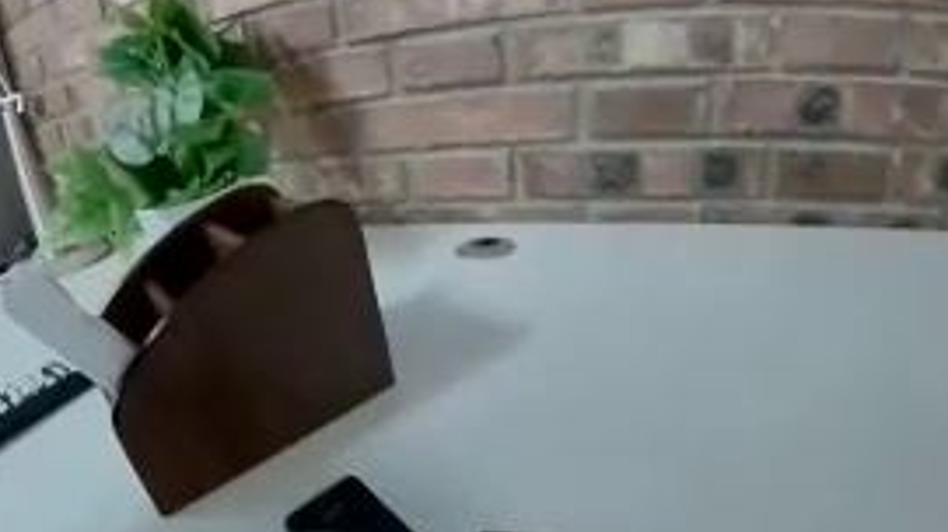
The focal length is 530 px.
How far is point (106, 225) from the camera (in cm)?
41.0
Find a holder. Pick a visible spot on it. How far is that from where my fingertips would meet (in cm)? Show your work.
Where the fingertips would meet: at (386, 531), depth ≈ 10.7 cm
Holder: at (253, 316), depth ≈ 25.2 cm
Ahead = object depth - fingertip depth = 25.2 - 10.7 = 14.5 cm
Right of the fingertips ≈ -7.4 cm
Down from the fingertips ≈ -3.6 cm
Total distance = √(ahead² + right² + down²) = √(14.5² + (-7.4)² + (-3.6)²) = 16.7 cm
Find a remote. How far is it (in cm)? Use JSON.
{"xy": [5, 414], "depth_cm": 31.5}
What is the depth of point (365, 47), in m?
0.53
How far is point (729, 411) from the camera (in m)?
0.26
